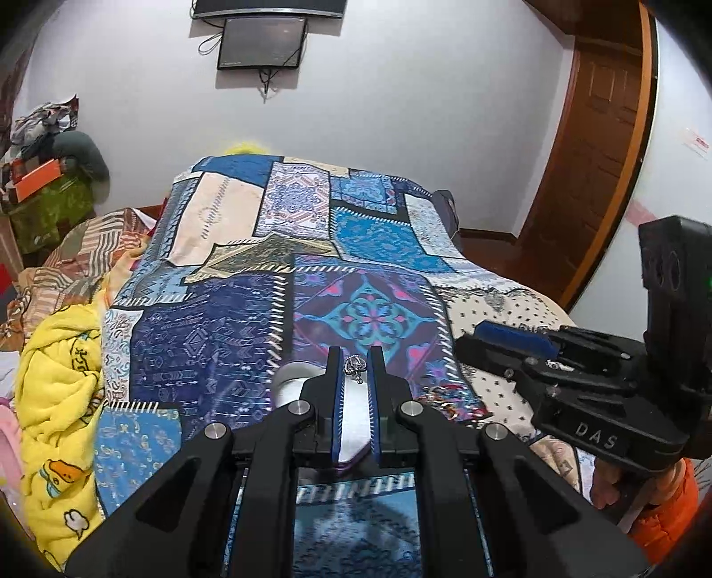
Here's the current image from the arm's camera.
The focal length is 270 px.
1. What distance is the spot at (273, 277) from the camera at?
roughly 34.4 cm
2. What distance is the spot at (428, 77) from the camera at?
roughly 116.7 cm
3. What distance is the spot at (251, 359) from the camera at?
roughly 24.3 cm
4. What distance is the patchwork bedspread seen at (249, 284) from the camera at?
roughly 32.1 cm
5. What distance is the spot at (140, 217) from the camera at?
roughly 69.1 cm
6. What distance is the spot at (391, 57) from the camera at?
roughly 105.9 cm
